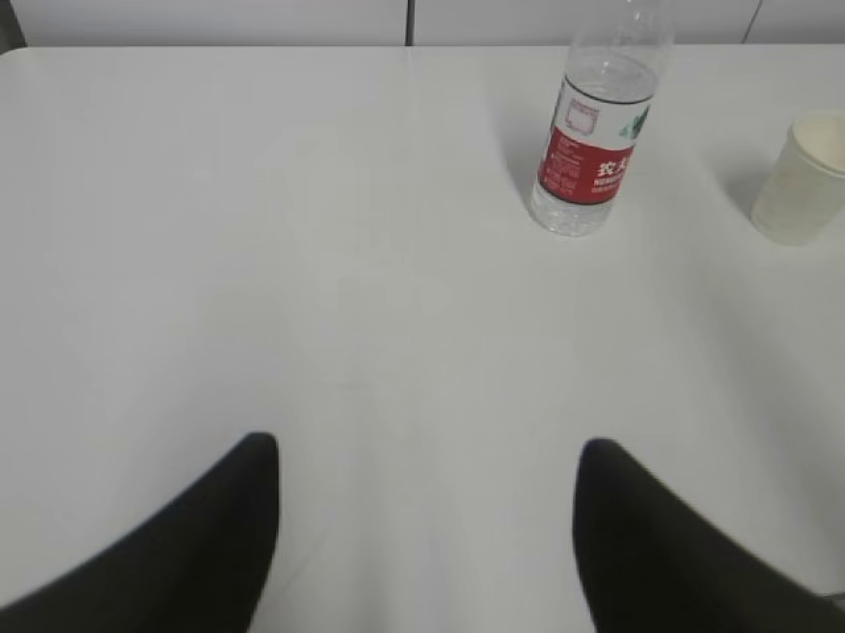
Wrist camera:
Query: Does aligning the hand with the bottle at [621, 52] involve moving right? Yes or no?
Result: yes
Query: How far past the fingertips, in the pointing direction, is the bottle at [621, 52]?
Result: 321 millimeters or so.
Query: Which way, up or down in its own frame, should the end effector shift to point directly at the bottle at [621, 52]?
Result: You'd move up.
